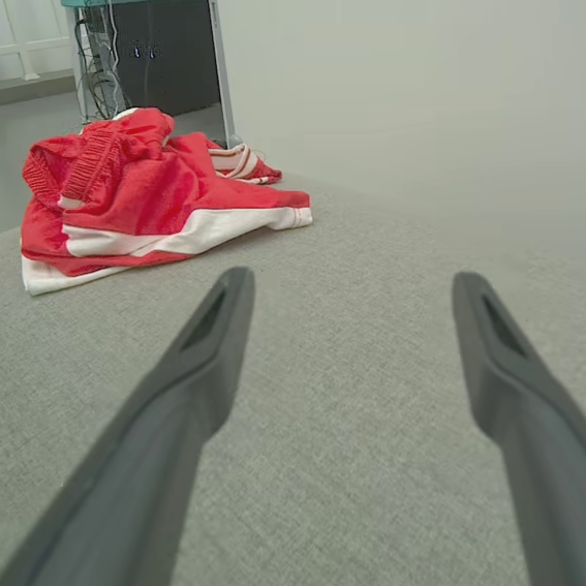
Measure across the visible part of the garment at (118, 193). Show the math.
Real size: about 22.1 cm
Endpoints: (24, 216), (260, 159)
Size in the image = sqrt((260 - 24)^2 + (216 - 159)^2) = 243 px
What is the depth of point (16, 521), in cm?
20.4
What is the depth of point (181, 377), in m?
0.078
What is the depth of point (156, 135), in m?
0.430
